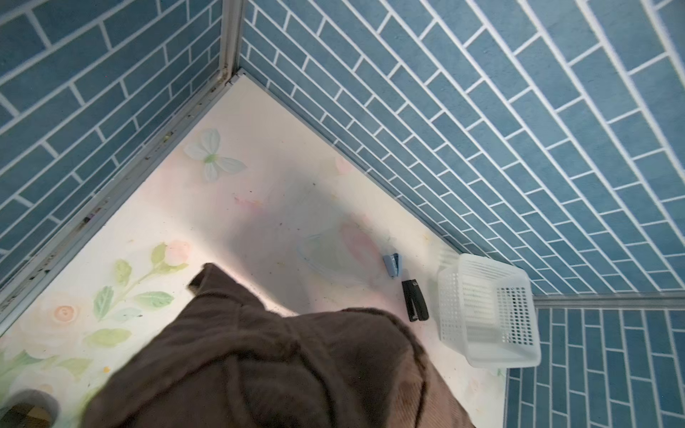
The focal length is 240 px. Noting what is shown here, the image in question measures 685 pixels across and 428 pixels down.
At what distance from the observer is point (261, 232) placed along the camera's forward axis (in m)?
0.517

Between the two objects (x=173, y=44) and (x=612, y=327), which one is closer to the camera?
(x=173, y=44)

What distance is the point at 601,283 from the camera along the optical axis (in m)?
0.687

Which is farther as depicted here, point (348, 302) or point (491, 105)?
point (348, 302)

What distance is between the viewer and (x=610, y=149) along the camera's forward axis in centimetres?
42.5

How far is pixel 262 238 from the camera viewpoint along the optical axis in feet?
1.689

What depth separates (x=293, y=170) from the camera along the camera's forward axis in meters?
0.586

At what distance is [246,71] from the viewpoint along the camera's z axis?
59.9cm

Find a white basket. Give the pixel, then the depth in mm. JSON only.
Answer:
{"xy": [485, 315], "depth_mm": 802}

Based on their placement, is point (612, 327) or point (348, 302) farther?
point (612, 327)

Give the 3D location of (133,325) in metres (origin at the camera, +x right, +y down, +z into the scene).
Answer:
(-0.323, 0.137, 0.388)

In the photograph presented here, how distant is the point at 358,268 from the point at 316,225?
14.9cm

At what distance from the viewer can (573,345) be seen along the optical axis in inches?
28.30

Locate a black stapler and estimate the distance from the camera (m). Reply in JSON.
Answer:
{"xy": [415, 300], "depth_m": 0.635}

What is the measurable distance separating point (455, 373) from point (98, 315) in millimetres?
828

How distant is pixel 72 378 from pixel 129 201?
26.1 cm

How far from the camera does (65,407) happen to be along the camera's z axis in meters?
0.334

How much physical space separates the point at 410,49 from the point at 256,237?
44.6cm

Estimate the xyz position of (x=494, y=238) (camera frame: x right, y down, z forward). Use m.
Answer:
(0.490, 0.013, 0.727)
